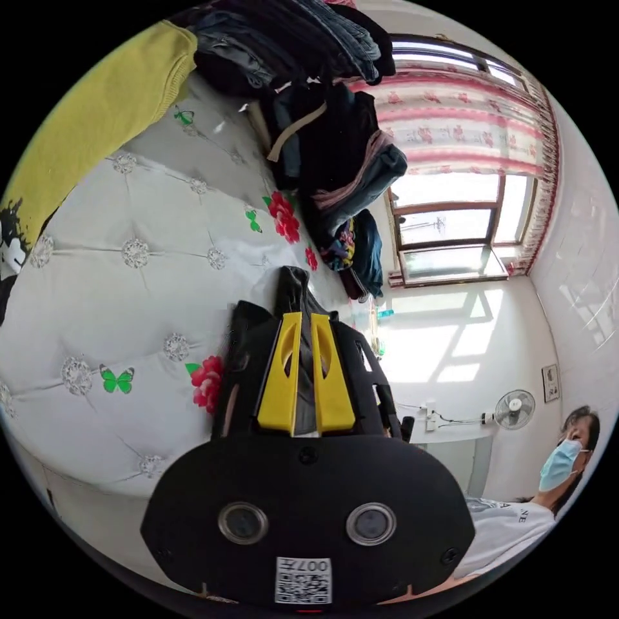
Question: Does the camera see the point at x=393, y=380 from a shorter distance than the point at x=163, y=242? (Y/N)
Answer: N

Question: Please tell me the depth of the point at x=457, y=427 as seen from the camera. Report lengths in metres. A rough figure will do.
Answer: around 1.4 meters

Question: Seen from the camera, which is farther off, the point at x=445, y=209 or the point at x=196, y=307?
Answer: the point at x=445, y=209

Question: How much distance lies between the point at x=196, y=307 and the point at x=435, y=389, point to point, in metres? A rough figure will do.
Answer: around 2.4 meters

